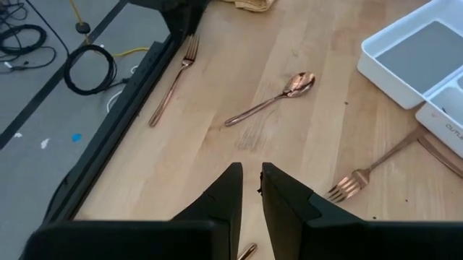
The gripper needs to line up with the fork near (x=193, y=38); what side-to-side move does that take (centimetres)?
8.5 cm to the left, more or less.
how much left or right till im lined up with the spoon near (x=299, y=84)
Give it in centimetres.
From here, 9.4 cm to the right.
how much further does the gripper need to advance to be level with the fork near (x=193, y=38)
Give it in centimetres.
Around 36.8 cm to go.
What forward distance along the tool axis separates the fingertips from the spoon near (x=299, y=84) (centimetres)?
28.0 cm more.
